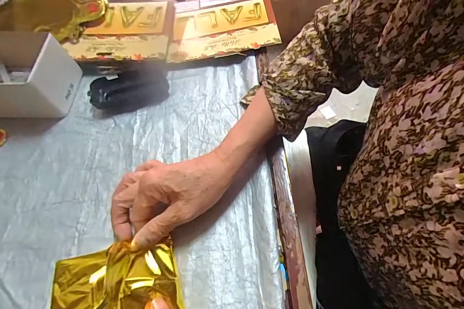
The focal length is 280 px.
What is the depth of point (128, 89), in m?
0.42
